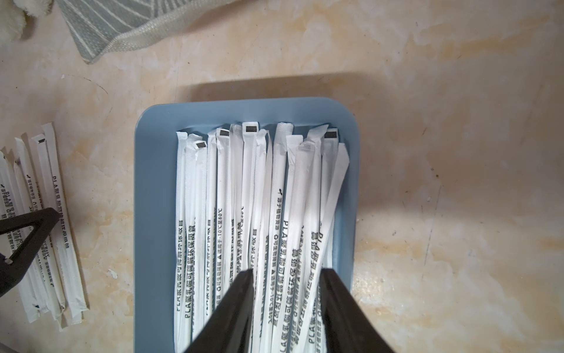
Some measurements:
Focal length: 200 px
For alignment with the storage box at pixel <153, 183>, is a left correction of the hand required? Yes
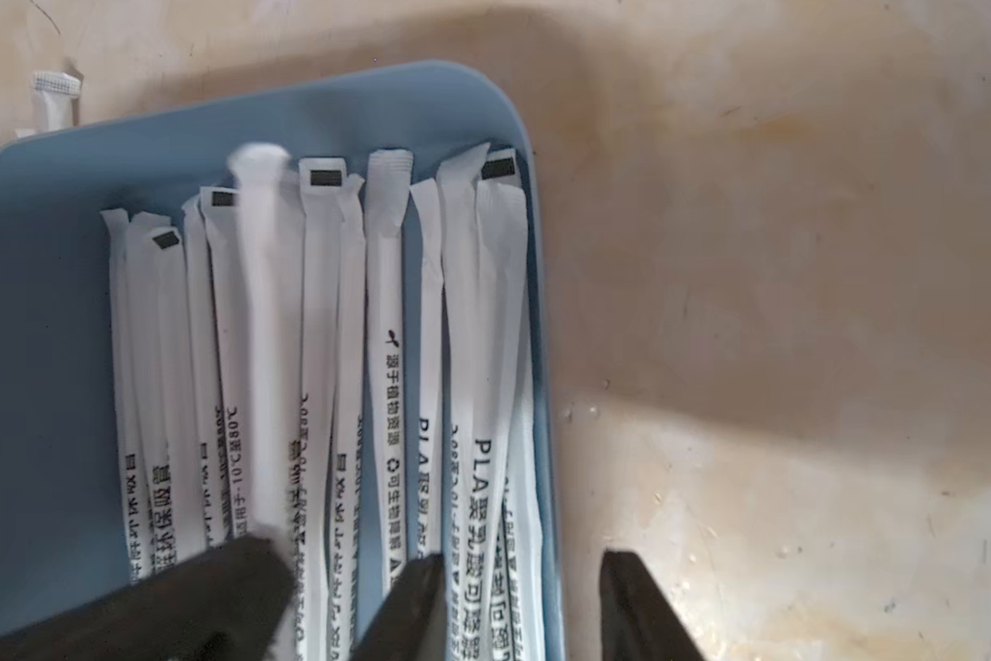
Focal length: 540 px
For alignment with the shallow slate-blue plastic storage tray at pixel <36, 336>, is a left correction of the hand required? Yes
